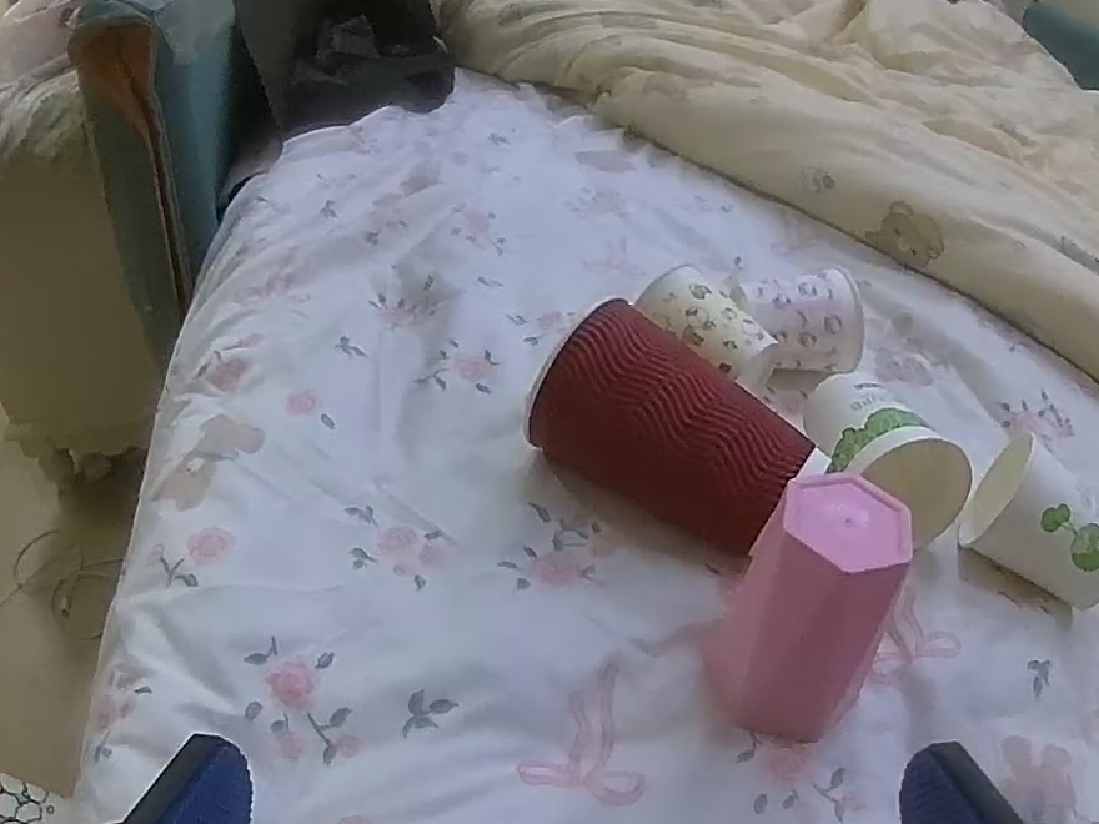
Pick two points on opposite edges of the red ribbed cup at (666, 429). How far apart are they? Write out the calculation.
Physical size ≈ 7.1 cm
Edge pixels: (624, 496), (707, 365)
Size in pixels = sqrt((707 - 624)^2 + (496 - 365)^2) = 155 px
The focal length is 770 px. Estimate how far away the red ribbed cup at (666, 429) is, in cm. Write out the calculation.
Distance = focal length * physical size / size in pixels = 770 * 7.1 / 155 = 35.3 cm
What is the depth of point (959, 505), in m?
0.355
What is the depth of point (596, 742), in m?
0.290
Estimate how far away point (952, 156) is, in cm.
57.7
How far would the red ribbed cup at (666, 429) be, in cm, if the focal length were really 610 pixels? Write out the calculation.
Distance = focal length * physical size / size in pixels = 610 * 7.1 / 155 = 27.9 cm
